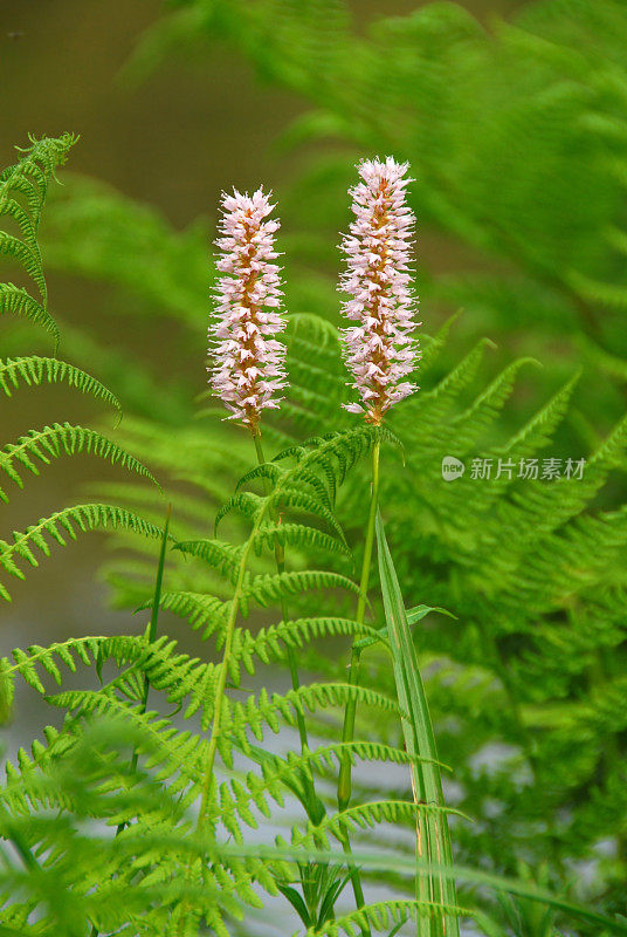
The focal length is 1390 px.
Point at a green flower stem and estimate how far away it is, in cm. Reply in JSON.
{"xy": [355, 678], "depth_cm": 35.7}
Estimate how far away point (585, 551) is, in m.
0.515
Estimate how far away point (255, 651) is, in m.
0.336
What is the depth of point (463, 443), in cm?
50.9
